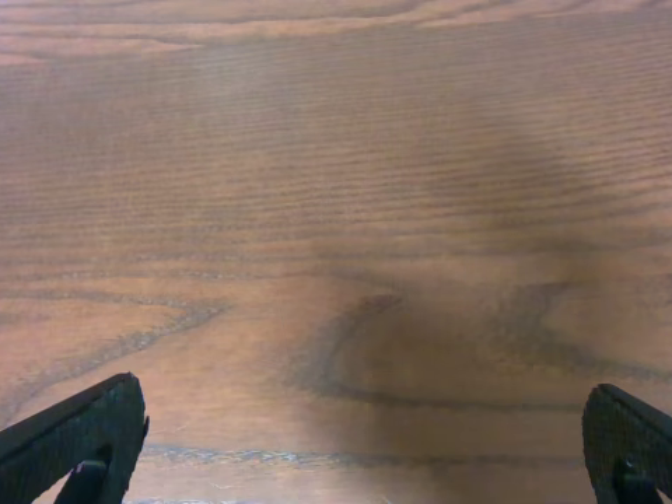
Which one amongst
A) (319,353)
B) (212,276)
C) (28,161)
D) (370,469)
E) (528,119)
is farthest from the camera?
(28,161)

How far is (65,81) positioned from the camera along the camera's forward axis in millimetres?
294

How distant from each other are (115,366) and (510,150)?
219 millimetres

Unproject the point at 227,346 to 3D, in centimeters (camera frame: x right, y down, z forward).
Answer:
(-4.8, 4.2, 20.6)

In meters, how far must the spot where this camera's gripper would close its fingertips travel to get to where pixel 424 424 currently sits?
0.100

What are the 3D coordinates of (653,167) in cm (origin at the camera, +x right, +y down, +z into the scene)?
(16.2, -4.3, 22.1)

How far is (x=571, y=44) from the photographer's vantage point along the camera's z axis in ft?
0.863

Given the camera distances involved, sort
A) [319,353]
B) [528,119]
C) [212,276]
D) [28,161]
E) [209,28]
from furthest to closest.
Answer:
[209,28]
[28,161]
[528,119]
[212,276]
[319,353]

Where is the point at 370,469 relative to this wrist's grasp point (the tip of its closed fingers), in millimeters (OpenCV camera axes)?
(8, 51, 83)

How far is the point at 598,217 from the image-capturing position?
21.3 centimetres

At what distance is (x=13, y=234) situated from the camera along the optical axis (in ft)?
0.808

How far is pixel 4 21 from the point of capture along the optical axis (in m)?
0.327

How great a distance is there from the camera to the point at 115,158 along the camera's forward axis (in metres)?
0.262

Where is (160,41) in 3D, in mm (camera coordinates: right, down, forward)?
(-115, -138, 302)

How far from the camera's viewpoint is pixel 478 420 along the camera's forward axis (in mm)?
181

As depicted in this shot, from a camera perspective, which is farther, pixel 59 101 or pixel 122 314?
pixel 59 101

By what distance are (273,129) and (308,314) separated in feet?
0.367

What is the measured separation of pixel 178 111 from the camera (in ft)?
0.893

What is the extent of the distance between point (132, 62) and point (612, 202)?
29.5 cm

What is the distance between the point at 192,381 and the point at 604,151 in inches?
9.10

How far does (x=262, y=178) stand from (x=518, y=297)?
142mm

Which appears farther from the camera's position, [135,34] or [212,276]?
[135,34]

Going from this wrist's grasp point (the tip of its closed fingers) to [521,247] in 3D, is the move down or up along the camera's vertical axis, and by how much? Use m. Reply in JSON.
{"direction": "up", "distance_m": 0.037}

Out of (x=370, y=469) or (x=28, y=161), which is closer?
(x=370, y=469)

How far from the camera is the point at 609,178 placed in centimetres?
22.1

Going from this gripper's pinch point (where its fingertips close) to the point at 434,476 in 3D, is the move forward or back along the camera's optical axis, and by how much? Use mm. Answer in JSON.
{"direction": "forward", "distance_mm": 79}

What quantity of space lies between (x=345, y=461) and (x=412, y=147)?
0.157 m
